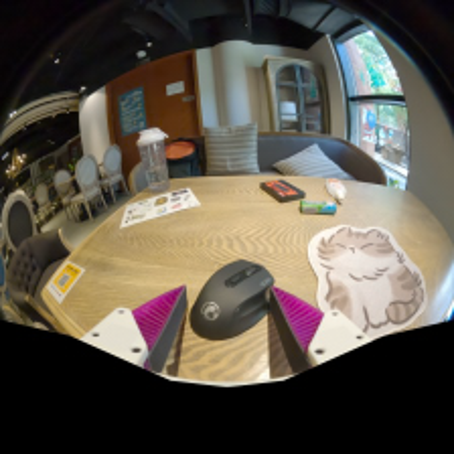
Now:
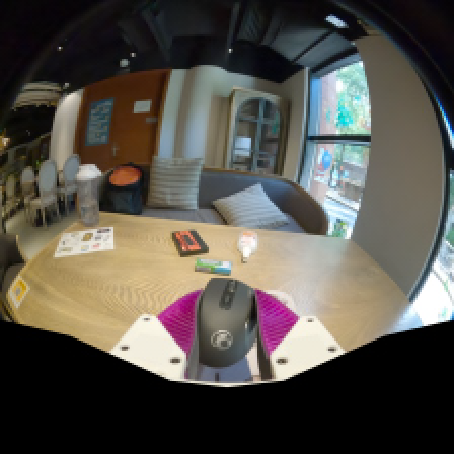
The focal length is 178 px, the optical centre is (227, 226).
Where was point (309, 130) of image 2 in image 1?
[348, 91]
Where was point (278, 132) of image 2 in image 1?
[318, 96]
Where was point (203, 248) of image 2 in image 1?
[300, 193]
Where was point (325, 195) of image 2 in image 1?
[376, 154]
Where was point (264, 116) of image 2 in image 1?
[302, 81]
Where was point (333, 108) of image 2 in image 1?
[364, 70]
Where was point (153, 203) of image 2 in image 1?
[213, 172]
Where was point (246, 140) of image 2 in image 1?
[290, 105]
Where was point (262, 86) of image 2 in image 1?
[291, 53]
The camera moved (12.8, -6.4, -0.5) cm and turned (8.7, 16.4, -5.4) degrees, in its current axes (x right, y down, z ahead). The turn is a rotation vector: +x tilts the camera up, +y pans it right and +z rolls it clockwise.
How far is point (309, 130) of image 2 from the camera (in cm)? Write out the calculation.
In image 1: (348, 91)
Lens distortion: too large to triangulate
Depth: about 177.7 cm
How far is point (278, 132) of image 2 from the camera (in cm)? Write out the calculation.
In image 1: (318, 96)
Lens distortion: too large to triangulate
Depth: about 226.0 cm
